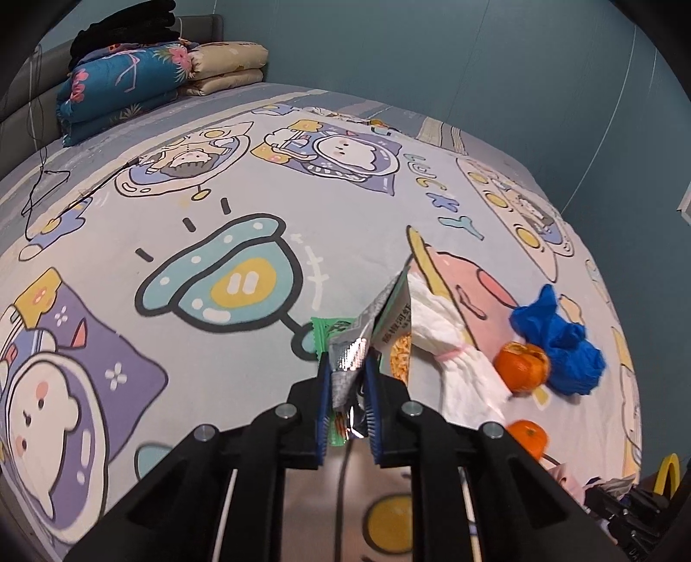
Comparing point x=458, y=413 and point x=235, y=194, the more distant object is point x=235, y=194.
Of point x=143, y=240 and point x=325, y=476, the one sitting further away is point x=143, y=240.
The depth of point x=165, y=171 is 12 inches.
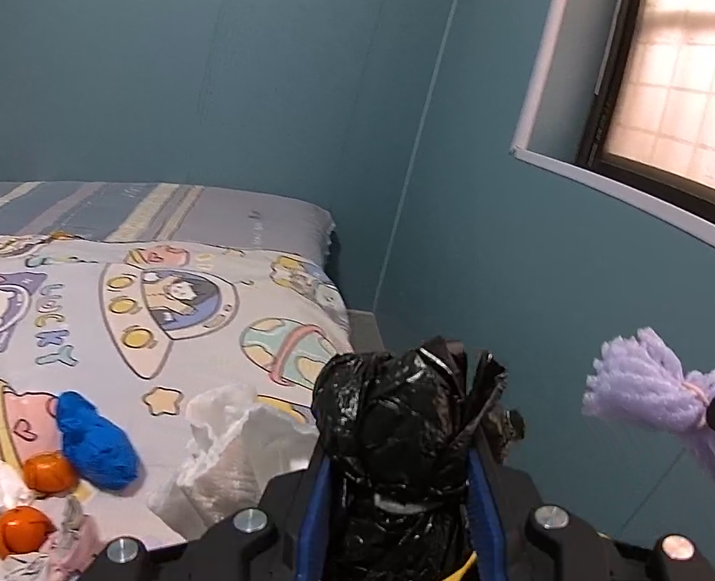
Comparing point x=690, y=61 and point x=629, y=101, the more distant object is point x=629, y=101.
Of point x=41, y=336 and point x=449, y=430, the one sitting further away is point x=41, y=336.
The depth of point x=452, y=530 is 4 inches.
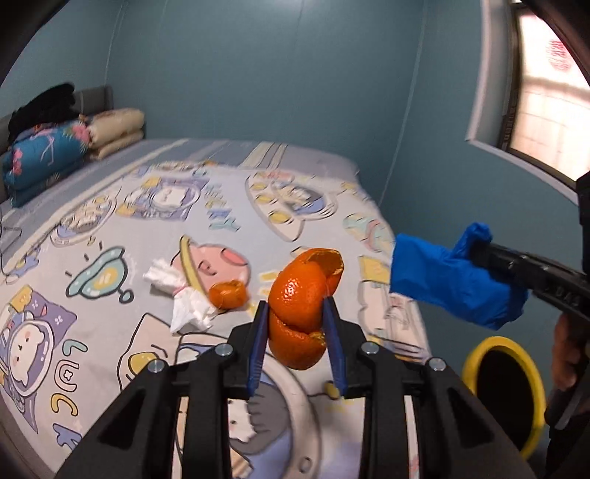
Comparing point x=275, y=168 and point x=396, y=343, the more distant object is point x=275, y=168.
Of point x=400, y=256 and point x=242, y=68, the one sitting further away is point x=242, y=68.
The depth of point x=187, y=158 is 41 inches.
